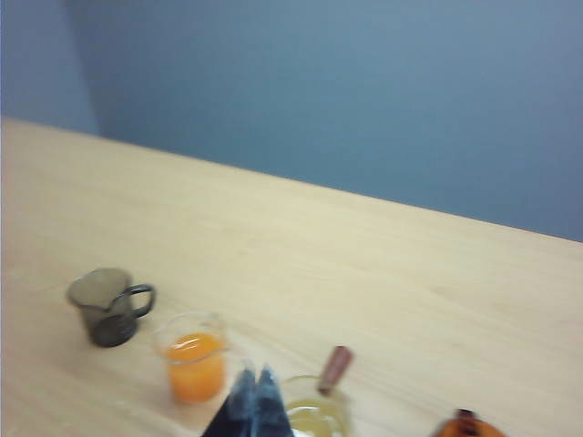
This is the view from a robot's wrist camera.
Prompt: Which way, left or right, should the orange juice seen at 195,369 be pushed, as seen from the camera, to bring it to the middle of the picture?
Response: right

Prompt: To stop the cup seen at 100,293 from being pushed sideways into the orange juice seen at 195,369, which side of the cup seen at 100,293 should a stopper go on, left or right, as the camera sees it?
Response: right

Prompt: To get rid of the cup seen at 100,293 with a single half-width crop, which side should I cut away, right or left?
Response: left

